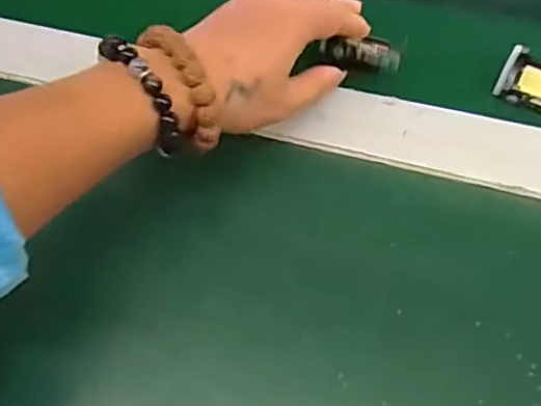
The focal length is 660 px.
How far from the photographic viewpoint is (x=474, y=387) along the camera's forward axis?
0.35 meters

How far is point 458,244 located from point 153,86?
0.19m

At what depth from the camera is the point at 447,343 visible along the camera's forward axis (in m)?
0.36

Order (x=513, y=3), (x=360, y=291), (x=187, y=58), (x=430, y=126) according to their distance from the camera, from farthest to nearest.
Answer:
(x=513, y=3), (x=430, y=126), (x=360, y=291), (x=187, y=58)

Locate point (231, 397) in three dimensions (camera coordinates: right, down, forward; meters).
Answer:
(-0.021, 0.101, 0.349)

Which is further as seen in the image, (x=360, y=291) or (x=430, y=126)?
(x=430, y=126)

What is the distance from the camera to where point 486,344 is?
0.36 m

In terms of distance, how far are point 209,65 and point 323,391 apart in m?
0.18

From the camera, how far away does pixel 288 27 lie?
360 mm

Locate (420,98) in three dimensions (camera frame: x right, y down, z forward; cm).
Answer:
(10.0, -7.0, 44.0)

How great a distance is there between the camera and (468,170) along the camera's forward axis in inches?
15.93

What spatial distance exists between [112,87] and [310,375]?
0.606 feet

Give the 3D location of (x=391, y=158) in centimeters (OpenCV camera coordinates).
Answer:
(7.5, -2.8, 41.0)

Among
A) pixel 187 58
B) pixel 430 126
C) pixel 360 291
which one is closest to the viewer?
pixel 187 58

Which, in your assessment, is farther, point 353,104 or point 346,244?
point 353,104

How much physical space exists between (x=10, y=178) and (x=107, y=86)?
7.2cm

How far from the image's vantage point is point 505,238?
382mm

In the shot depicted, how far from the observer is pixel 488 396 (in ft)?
1.13

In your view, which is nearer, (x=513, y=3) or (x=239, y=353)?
(x=239, y=353)

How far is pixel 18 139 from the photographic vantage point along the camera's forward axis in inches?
12.28

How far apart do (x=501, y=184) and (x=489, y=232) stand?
35 millimetres

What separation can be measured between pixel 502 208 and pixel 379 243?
77 mm

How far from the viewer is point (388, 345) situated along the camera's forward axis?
1.170ft
